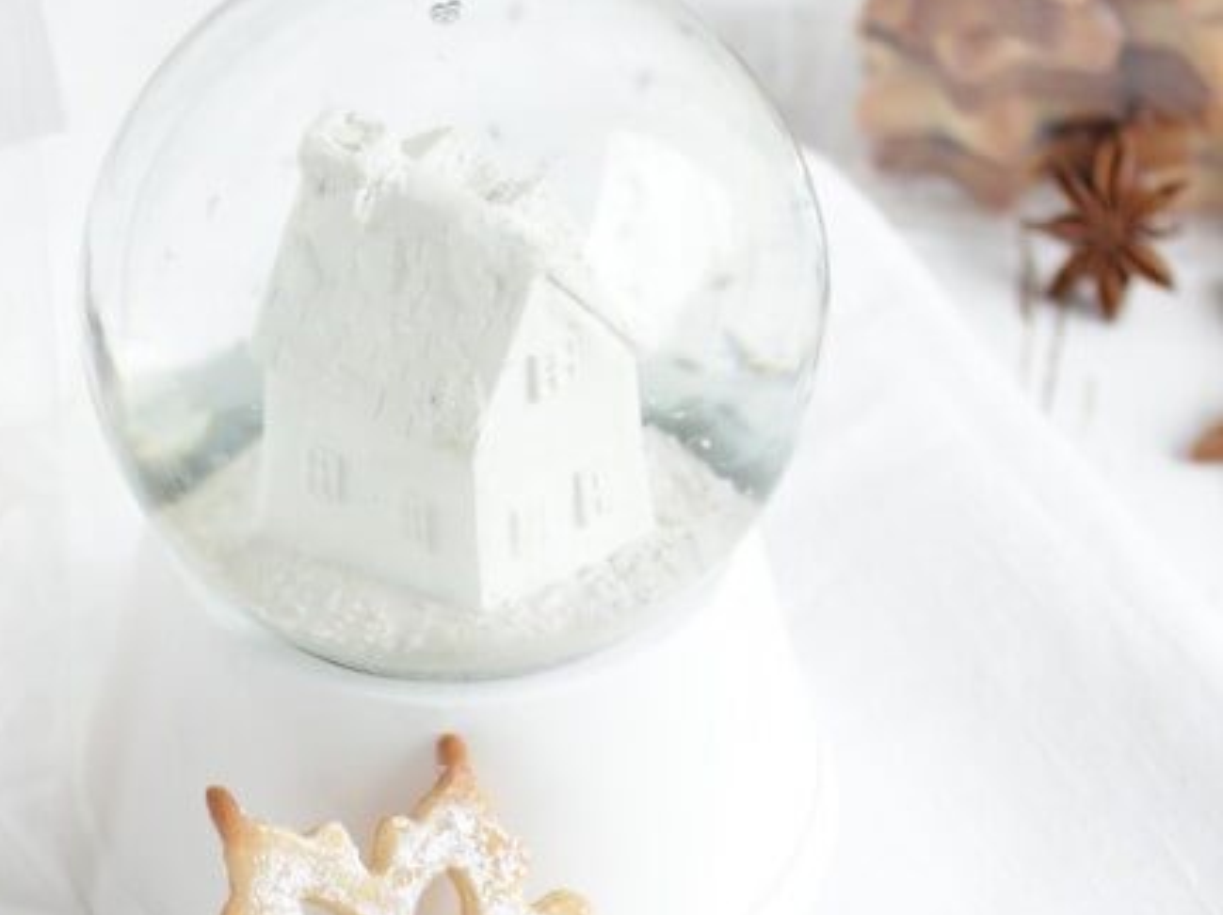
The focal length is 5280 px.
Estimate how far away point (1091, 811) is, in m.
0.697
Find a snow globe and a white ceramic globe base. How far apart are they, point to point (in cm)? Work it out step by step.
Snow globe: pixel (458, 436), depth ≈ 62.7 cm
White ceramic globe base: pixel (552, 761), depth ≈ 65.2 cm
Difference in the image plane ≈ 3.9 cm
Depth difference = 65.2 − 62.7 = 2.5 cm
Total distance = √(difference in the image plane² + depth difference²) = √(3.9² + 2.5²) = 4.6 cm
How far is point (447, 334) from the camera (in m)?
0.626
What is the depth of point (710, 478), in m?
0.655
